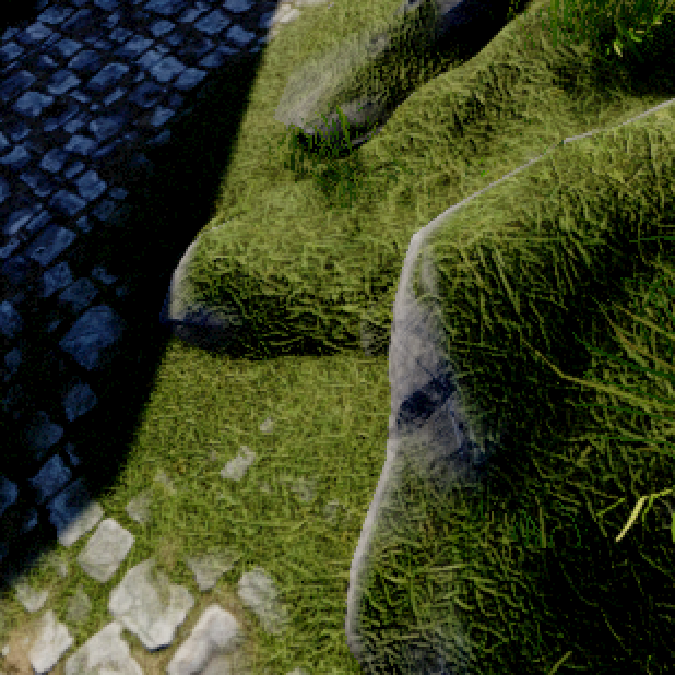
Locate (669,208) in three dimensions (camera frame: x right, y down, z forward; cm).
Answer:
(126, -50, 270)

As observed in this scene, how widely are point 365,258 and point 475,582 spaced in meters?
1.95

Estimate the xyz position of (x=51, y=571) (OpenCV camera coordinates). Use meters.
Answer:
(-1.43, 1.15, 3.50)

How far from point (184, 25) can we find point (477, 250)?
15.5 ft

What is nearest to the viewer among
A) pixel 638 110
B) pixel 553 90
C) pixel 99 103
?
pixel 638 110

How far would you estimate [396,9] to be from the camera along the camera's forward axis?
4.81 metres

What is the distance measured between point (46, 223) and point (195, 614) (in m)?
3.24

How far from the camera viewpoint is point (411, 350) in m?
2.91

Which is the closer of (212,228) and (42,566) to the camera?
(42,566)

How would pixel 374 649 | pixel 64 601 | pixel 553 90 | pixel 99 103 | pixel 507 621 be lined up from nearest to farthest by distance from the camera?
pixel 507 621, pixel 374 649, pixel 64 601, pixel 553 90, pixel 99 103

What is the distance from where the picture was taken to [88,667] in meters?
3.17

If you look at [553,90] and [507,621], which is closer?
[507,621]

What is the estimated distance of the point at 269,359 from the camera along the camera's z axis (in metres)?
3.91

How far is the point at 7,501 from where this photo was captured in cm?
382

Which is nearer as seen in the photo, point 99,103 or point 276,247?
point 276,247

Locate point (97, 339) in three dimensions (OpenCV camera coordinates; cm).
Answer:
(-152, 0, 435)

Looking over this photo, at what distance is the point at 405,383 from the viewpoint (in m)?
2.96

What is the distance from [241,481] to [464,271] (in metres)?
1.57

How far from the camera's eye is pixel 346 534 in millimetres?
3209

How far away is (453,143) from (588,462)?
2447 millimetres

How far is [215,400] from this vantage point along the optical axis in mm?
3839

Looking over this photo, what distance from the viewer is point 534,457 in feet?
8.54

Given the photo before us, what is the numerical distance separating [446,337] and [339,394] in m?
1.07
